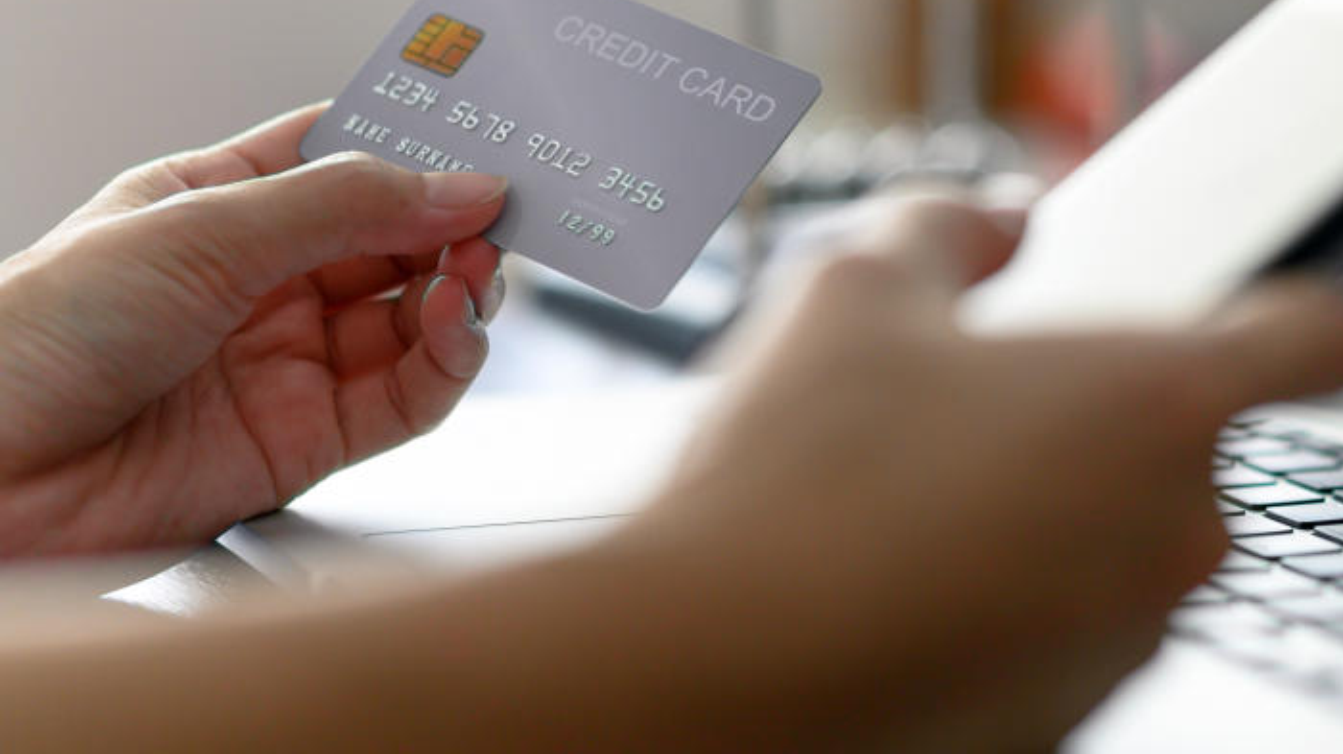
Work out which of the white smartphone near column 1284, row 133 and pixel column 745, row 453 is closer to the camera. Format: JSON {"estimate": "pixel column 745, row 453"}
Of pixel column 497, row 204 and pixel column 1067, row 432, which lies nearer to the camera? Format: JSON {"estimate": "pixel column 1067, row 432"}
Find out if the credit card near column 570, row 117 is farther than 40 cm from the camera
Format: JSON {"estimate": true}
